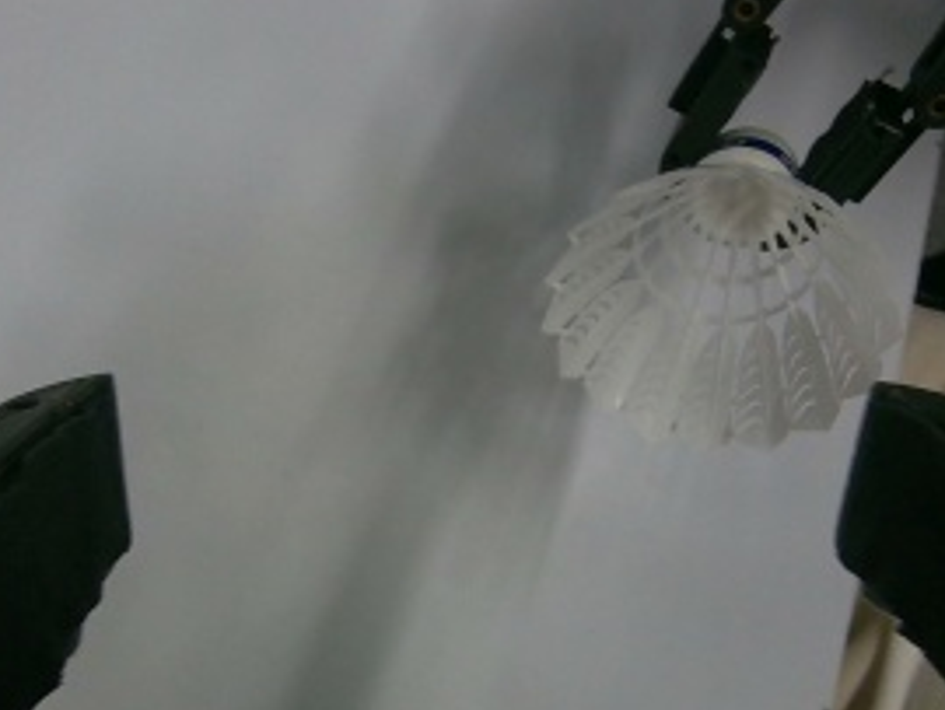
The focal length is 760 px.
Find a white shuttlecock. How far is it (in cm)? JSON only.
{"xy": [726, 320], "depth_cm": 16.9}
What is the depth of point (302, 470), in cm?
21.3
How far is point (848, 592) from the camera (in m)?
0.222
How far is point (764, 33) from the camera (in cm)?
16.6
